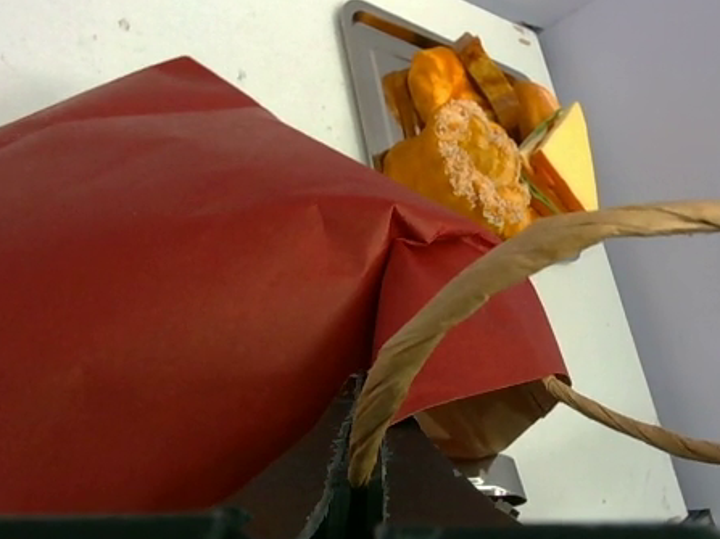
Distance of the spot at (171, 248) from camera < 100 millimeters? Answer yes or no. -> no
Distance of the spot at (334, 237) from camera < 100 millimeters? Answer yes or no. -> no
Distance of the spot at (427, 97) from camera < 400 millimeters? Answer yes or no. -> no
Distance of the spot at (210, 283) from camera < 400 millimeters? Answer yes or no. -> yes
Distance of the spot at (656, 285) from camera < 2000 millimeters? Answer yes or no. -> yes
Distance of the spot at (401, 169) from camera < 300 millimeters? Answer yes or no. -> no
